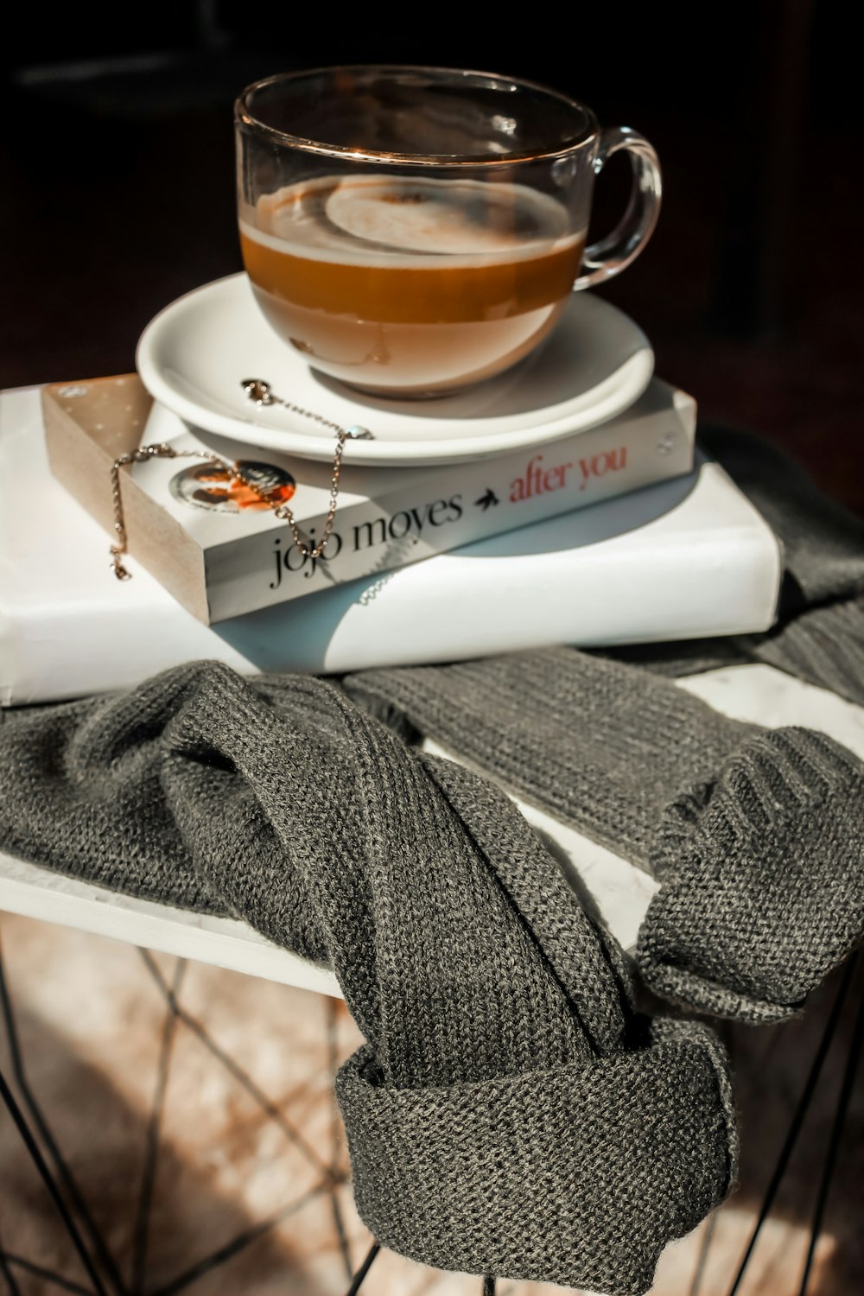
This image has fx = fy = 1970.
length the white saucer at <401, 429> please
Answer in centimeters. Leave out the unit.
17.3

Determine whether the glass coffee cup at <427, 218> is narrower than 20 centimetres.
yes

